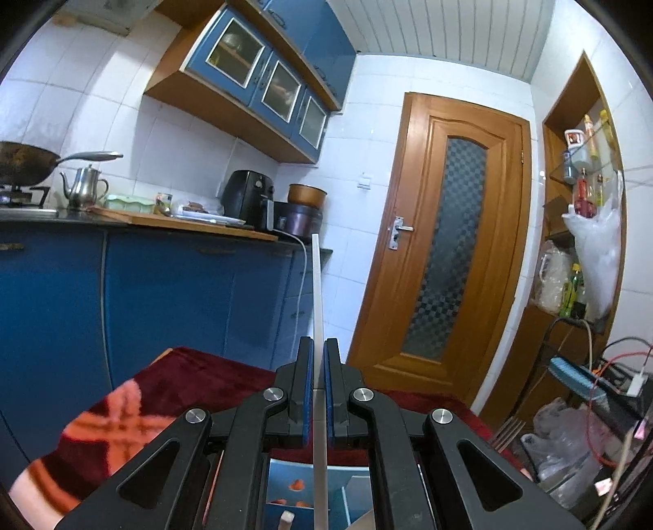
The point at 261,163 is at a depth of 147 centimetres.
The point at 394,166 lies at roughly 130 centimetres from the camera.
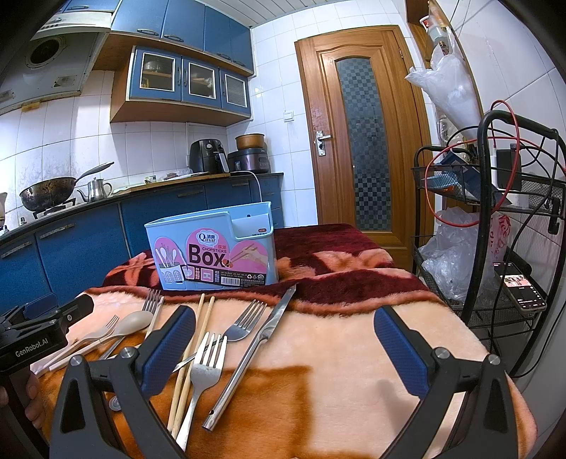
The point at 327,163 is at a depth of 138 centimetres.
The point at 285,84 lies at roughly 137 centimetres from the camera.
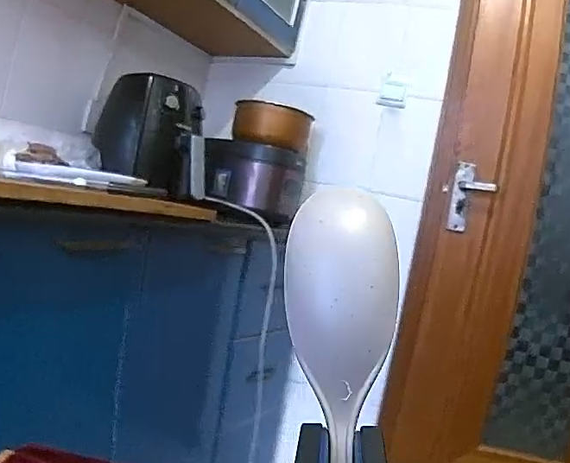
The point at 548,402 is at a depth of 122 centimetres.
The point at 225,21 lies at roughly 137 centimetres from the camera.
